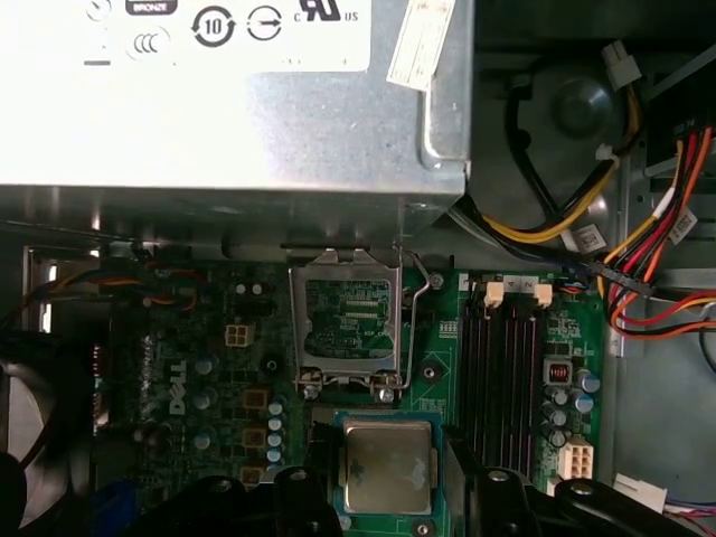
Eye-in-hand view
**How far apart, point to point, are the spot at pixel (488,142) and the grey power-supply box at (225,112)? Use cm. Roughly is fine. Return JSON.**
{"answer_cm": 17}

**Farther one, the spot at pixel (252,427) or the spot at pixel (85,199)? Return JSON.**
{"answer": "spot at pixel (252,427)"}

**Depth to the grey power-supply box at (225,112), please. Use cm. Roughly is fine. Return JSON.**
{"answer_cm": 7}

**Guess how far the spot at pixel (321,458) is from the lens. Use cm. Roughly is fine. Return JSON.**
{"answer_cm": 13}

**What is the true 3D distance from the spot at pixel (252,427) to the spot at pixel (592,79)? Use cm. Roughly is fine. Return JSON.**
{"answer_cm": 23}

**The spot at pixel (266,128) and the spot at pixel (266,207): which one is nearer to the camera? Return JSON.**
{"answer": "spot at pixel (266,128)"}

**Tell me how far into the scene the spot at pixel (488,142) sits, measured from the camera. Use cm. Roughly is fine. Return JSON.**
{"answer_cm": 22}

